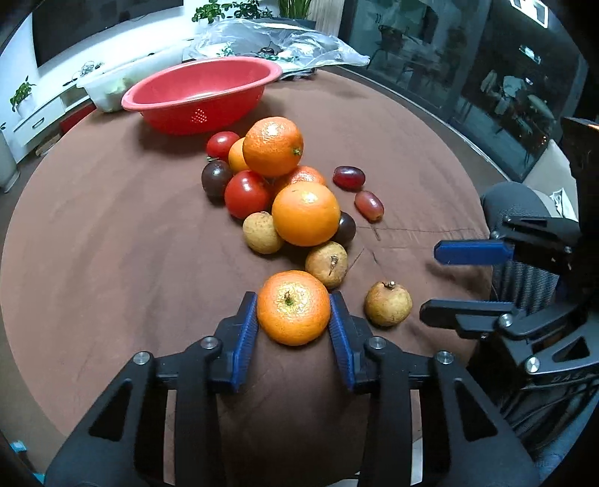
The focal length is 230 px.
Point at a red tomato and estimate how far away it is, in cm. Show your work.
Position in the image: (246, 191)
Opposite edges: (225, 202), (268, 184)
Size in pixels = √((268 − 225)² + (202 − 184)²) = 47 px
Real size ≈ 3.1 cm
Depth = focal length × real size ÷ size in pixels = 230 × 3.1 ÷ 47 = 15.2 cm
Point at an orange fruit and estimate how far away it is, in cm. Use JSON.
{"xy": [294, 306], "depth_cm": 10.4}
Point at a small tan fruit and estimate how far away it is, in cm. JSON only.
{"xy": [388, 303], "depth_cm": 11.4}
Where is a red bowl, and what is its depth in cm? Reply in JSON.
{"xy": [206, 81], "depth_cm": 27.0}
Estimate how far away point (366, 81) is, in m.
1.860
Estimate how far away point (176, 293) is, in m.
0.125
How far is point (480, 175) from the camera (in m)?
1.184
